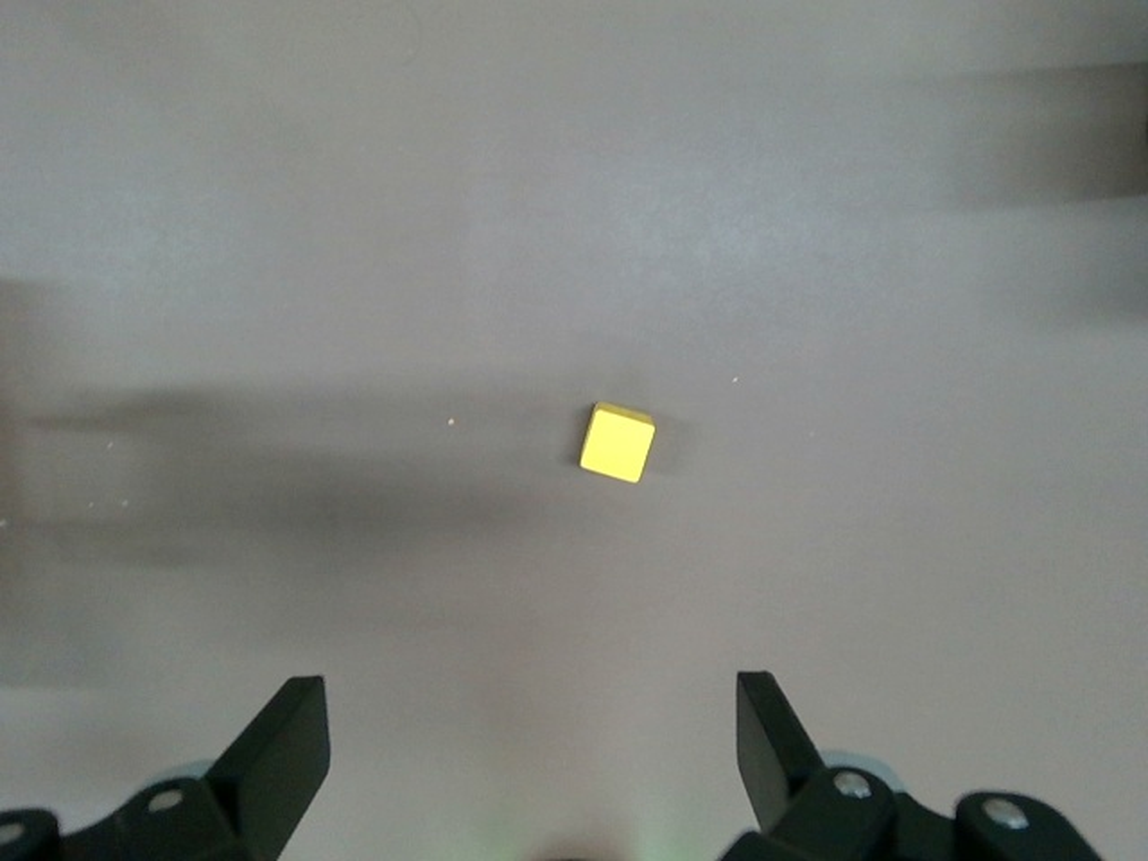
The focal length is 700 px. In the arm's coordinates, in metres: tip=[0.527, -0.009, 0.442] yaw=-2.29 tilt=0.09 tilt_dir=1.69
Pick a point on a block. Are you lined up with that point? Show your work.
Block: pixel (617, 442)
Spot straight below the gripper: (591, 409)
Gap right in the image ≈ 0.022 m
Gap up in the image ≈ -0.019 m
Image right, in the arm's axes = (cos(yaw), sin(yaw)) = (cos(-2.29), sin(-2.29)) = (-0.659, -0.752)
Image up, in the arm's axes = (-sin(yaw), cos(yaw)) = (0.752, -0.659)
Move = gap right × image right + gap up × image up = 0.022 × (-0.659, -0.752) + (-0.019) × (0.752, -0.659) = (-0.029, -0.004) m
Goal = tip + move = (0.527, -0.009) + (-0.029, -0.004) = (0.498, -0.013) m
Distance to move = √((-0.029)² + (-0.004)²) = 0.029 m
Lined up (within 0.02 m)? 0.029 ≥ 0.02, so no
